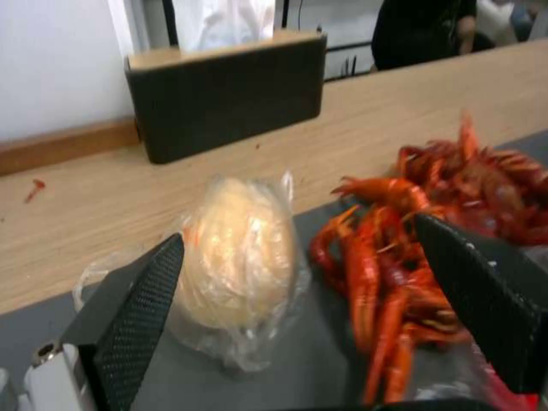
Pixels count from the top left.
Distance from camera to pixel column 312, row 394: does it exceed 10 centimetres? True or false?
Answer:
True.
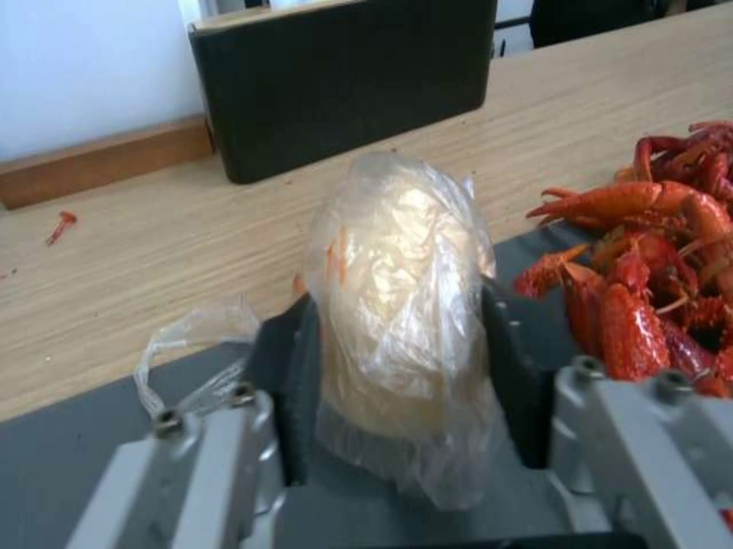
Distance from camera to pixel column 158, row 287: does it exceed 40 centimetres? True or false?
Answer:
False.
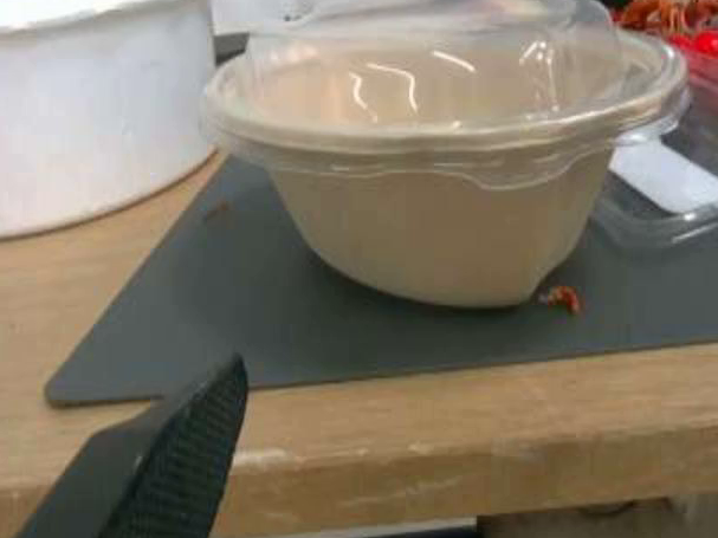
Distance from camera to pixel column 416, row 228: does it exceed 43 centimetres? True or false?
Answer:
False.
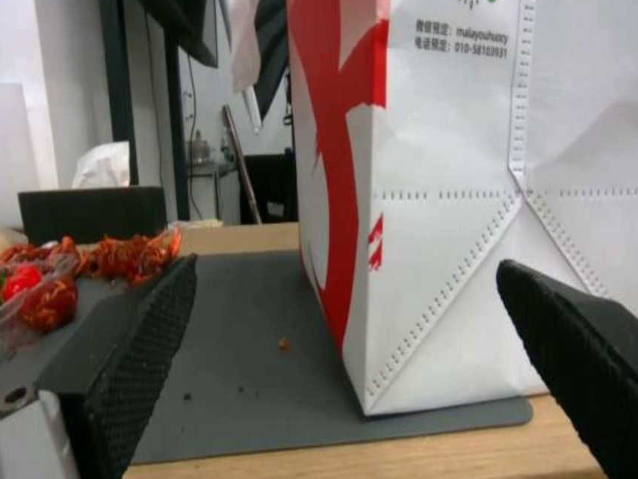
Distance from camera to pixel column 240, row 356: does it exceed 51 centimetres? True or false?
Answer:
False.
